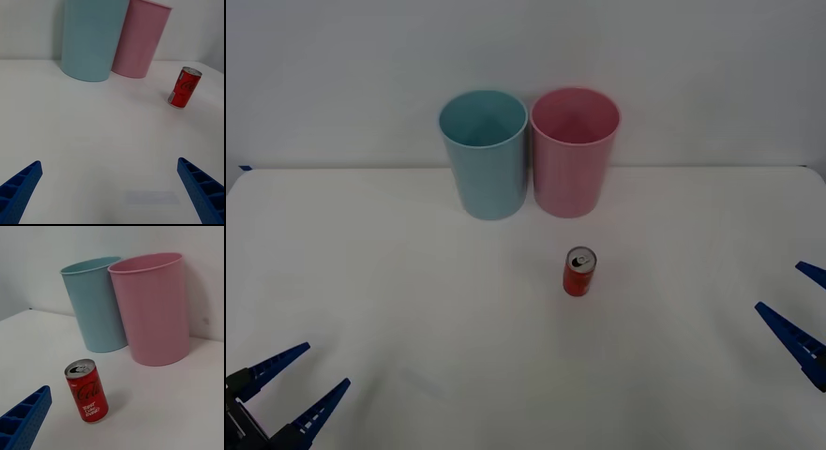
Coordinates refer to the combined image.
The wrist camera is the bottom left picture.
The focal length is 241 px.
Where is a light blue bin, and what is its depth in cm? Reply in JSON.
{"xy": [96, 304], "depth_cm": 58.5}
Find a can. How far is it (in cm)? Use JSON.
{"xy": [87, 390], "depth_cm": 39.2}
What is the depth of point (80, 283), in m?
0.561
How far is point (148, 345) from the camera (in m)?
0.527
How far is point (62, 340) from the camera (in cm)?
75.6
